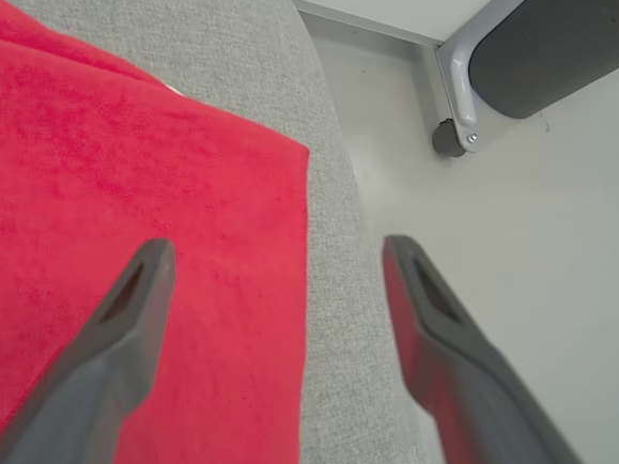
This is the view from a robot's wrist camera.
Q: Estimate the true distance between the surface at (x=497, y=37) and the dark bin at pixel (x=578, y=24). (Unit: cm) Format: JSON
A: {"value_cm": 13.7}
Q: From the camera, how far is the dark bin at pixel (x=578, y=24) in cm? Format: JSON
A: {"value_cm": 86.1}
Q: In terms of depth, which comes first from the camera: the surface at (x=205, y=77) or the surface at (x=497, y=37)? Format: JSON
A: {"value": "surface at (x=205, y=77)"}
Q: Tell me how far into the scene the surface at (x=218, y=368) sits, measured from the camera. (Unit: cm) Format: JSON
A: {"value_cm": 16.0}
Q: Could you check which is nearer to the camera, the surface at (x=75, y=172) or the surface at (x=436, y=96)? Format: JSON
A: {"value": "surface at (x=75, y=172)"}
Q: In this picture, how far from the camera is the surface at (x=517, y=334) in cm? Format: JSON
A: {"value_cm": 86.1}
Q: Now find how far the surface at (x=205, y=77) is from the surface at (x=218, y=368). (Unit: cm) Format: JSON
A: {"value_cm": 16.4}
